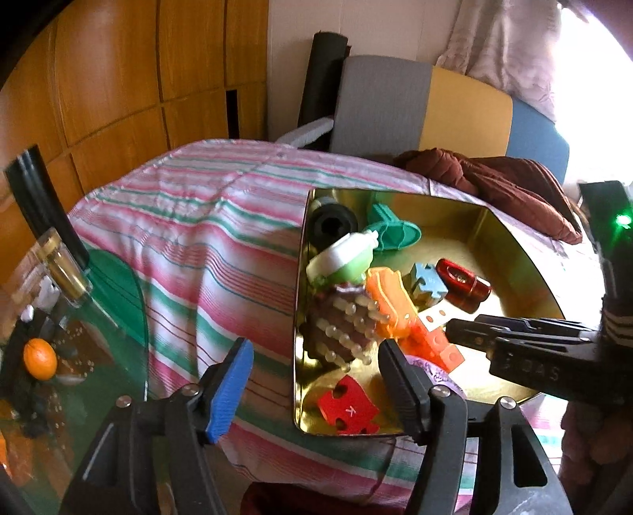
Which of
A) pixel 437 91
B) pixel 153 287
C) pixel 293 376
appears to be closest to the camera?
pixel 293 376

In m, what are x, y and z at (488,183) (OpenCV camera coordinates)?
(0.399, -0.215, 0.421)

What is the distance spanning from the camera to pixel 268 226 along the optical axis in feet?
1.067

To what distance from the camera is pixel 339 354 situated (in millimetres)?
157

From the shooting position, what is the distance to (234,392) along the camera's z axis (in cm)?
8.6

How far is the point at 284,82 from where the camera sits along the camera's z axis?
1.060 m

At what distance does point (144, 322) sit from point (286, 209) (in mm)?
249

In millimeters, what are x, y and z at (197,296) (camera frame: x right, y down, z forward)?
(-118, 19, 225)

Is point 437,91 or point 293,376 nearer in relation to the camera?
point 293,376

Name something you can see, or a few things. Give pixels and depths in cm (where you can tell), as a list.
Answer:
- brown cloth (495,178): 43.2 cm
- glass side table (59,337)

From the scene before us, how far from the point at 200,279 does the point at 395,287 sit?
0.638 feet

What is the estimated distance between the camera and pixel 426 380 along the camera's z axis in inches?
3.16

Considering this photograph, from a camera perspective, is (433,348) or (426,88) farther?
(426,88)

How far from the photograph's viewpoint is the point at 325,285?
206 mm

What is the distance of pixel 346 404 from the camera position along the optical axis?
0.150 metres

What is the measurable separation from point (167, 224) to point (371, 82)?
0.975 m

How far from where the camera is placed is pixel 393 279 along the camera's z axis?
0.711 feet

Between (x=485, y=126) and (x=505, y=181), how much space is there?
0.509 m
